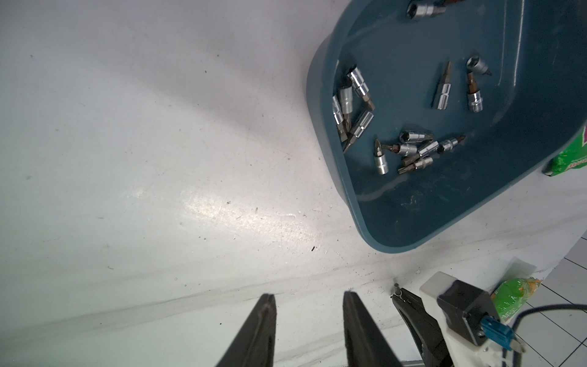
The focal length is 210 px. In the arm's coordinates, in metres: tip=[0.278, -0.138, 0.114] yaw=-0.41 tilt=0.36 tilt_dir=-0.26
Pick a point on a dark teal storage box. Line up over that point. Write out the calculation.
Dark teal storage box: at (529, 37)
Spot straight below the gripper: (257, 198)
Offset right in the picture: about 0.262 m
Offset up in the picture: about 0.123 m
Picture right, in the arm's axes = (cos(yaw), sin(yaw)) = (cos(-0.41), sin(-0.41)) = (0.917, -0.399)
Picture up, in the arm's axes = (-sin(yaw), cos(yaw)) = (0.399, 0.917)
Move = offset right * picture right + offset up * picture up = 0.262 * (0.917, -0.399) + 0.123 * (0.399, 0.917) = (0.289, 0.008) m
Goal = tip + move = (0.278, -0.138) + (0.289, 0.008) = (0.567, -0.130) m
Length of the move = sqrt(0.289^2 + 0.008^2) = 0.289 m
Lined up to begin with (within 0.02 m)? 0.289 >= 0.02, so no
